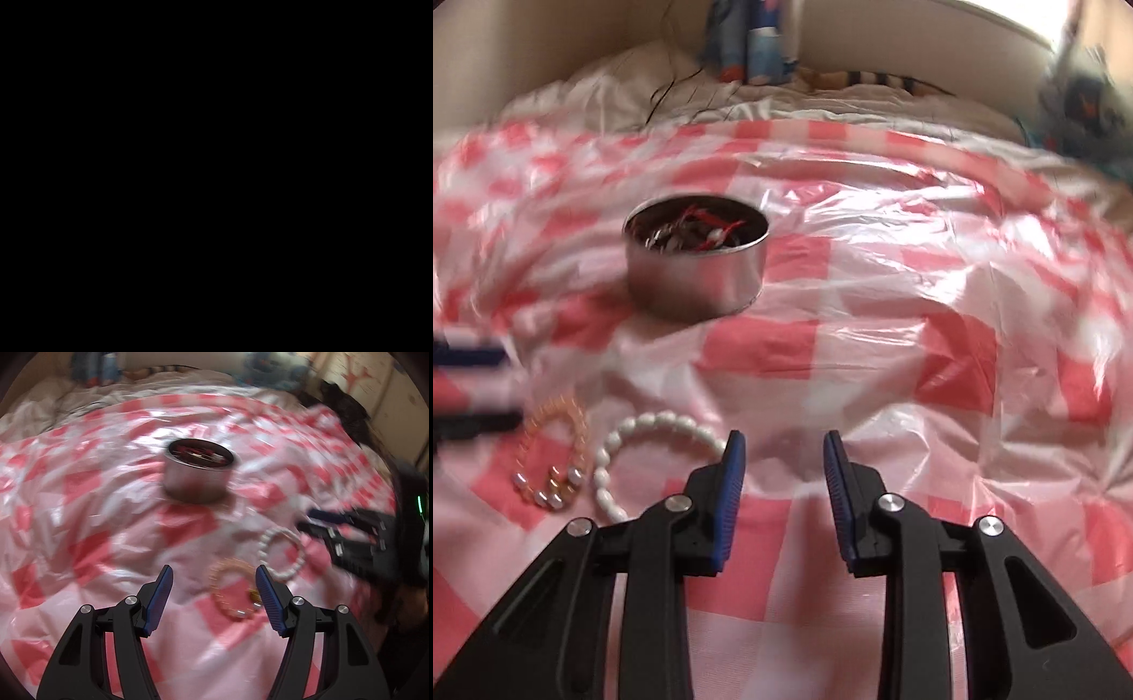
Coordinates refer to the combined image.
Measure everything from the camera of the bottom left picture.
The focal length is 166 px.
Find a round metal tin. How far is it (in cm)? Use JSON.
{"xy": [199, 471], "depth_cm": 16.5}
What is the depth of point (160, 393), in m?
0.441
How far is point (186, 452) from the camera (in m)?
0.200
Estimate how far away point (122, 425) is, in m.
0.253
